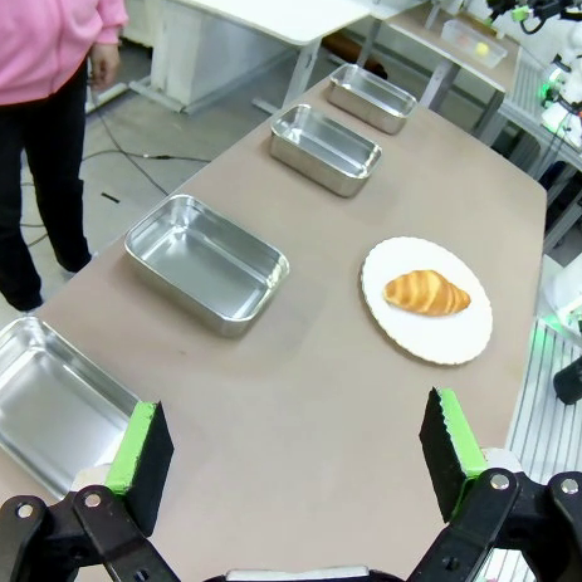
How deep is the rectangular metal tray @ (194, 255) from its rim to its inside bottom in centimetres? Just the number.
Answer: 4.7
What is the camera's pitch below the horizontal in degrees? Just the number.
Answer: 52
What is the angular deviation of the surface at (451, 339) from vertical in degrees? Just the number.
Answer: 84
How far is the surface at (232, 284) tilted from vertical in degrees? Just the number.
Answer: 89
